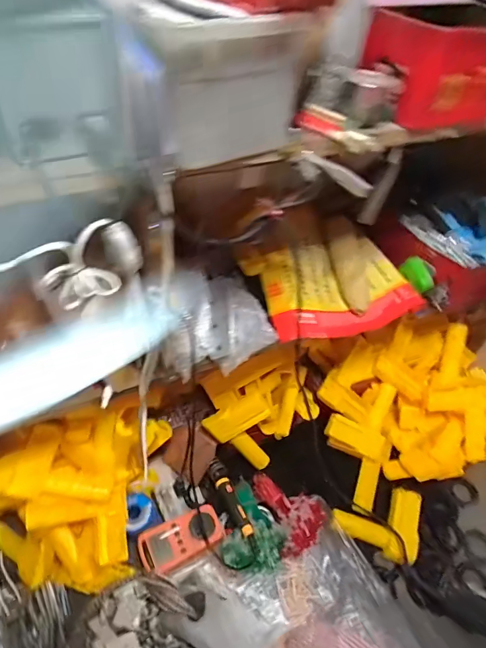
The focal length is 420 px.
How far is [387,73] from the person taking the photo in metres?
0.422

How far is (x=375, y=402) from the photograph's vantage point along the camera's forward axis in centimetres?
75.8

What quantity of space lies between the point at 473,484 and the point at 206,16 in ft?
2.608

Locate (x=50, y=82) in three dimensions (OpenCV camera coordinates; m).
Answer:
(-0.139, -0.173, 0.304)

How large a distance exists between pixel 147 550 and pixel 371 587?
0.346 meters

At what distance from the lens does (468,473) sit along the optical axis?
29.08 inches

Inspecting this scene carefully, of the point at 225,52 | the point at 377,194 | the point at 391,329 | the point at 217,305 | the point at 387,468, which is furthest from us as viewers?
the point at 391,329

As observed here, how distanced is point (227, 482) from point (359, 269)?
403 millimetres

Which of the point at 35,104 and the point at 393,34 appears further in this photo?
the point at 393,34

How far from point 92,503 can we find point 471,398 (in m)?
0.658

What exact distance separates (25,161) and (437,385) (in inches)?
29.35

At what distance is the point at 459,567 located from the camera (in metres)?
0.673

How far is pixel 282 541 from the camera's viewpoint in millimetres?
629

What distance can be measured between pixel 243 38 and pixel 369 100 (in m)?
0.180

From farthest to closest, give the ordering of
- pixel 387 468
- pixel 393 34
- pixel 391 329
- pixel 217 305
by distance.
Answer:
pixel 391 329
pixel 387 468
pixel 217 305
pixel 393 34

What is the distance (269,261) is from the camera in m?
0.639

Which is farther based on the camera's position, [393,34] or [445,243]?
[445,243]

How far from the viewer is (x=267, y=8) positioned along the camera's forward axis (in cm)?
29.3

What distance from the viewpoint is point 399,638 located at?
1.943 ft

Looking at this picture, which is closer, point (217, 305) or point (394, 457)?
point (217, 305)

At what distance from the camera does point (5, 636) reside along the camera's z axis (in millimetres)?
469

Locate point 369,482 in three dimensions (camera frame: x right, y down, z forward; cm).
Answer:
(21.8, 27.4, 71.4)

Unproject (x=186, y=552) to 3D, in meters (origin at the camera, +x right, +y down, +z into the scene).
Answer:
(-0.085, 0.343, 0.615)
